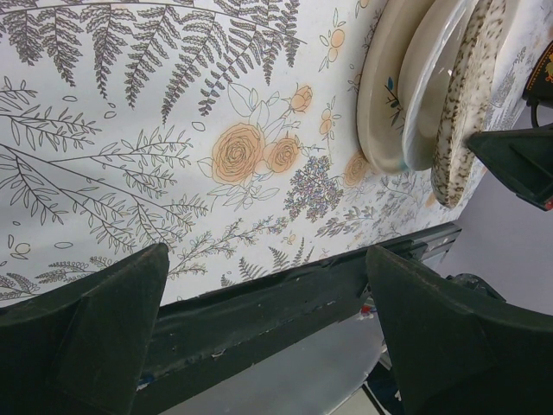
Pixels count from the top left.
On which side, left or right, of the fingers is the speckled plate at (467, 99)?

right

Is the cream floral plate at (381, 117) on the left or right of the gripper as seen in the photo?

right

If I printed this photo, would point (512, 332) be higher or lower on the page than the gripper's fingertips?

lower

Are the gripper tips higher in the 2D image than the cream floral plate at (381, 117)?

nope

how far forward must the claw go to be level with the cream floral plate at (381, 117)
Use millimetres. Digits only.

157

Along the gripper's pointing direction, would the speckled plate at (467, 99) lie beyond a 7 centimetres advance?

yep

